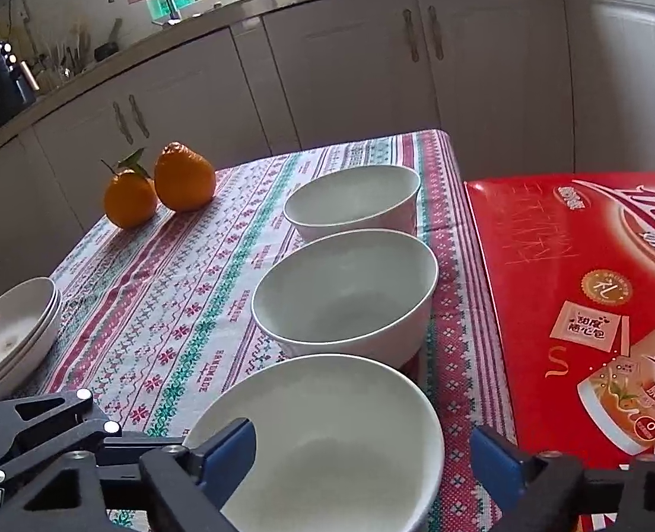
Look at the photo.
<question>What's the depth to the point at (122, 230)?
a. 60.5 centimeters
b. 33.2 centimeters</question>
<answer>a</answer>
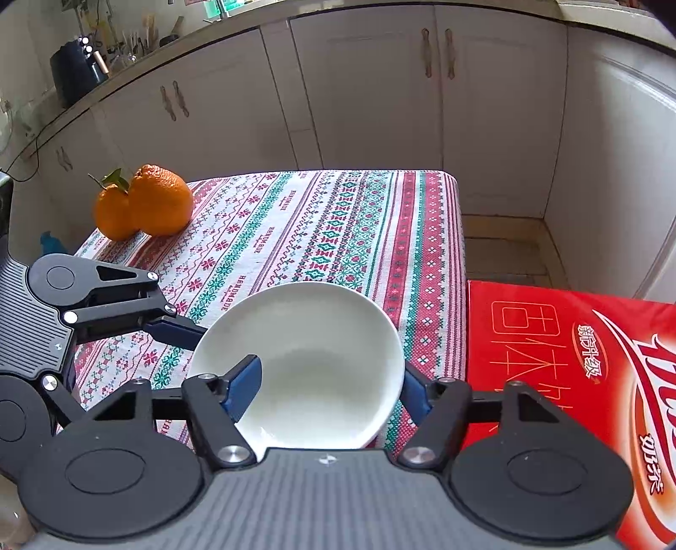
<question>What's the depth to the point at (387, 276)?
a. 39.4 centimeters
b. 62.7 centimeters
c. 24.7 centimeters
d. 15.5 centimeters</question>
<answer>c</answer>
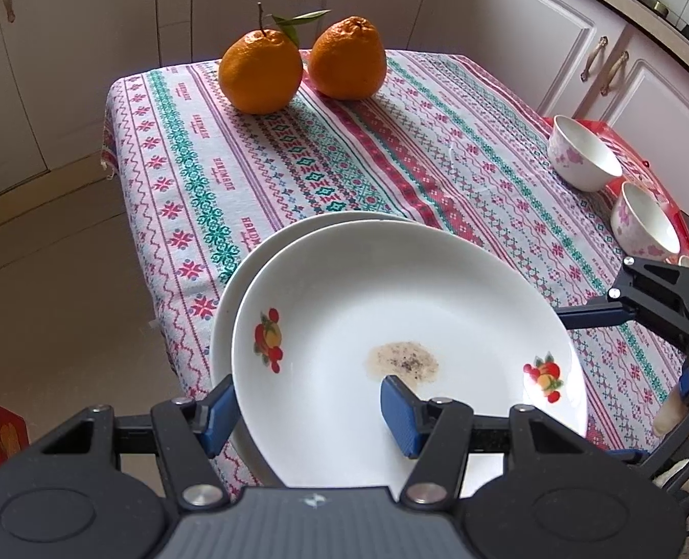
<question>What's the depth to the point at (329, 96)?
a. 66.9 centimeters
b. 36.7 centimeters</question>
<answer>b</answer>
